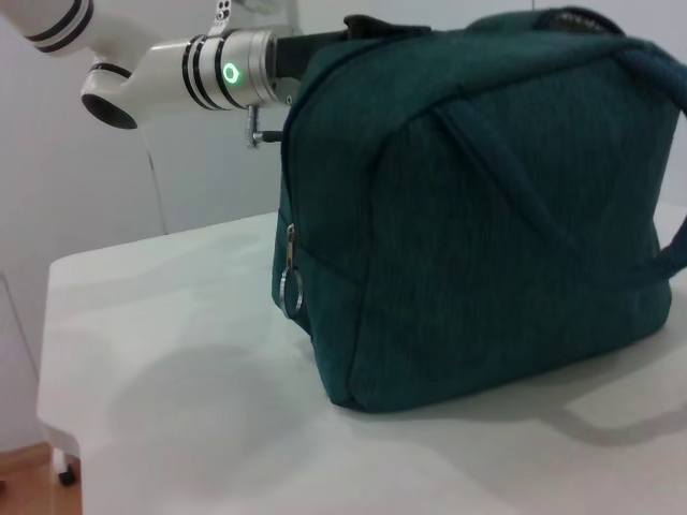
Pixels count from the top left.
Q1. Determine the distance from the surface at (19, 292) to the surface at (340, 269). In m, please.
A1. About 1.5 m.

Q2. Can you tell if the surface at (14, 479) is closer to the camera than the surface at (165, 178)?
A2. nope

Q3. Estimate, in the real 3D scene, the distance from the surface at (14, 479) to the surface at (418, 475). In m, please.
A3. About 1.7 m, straight-line.

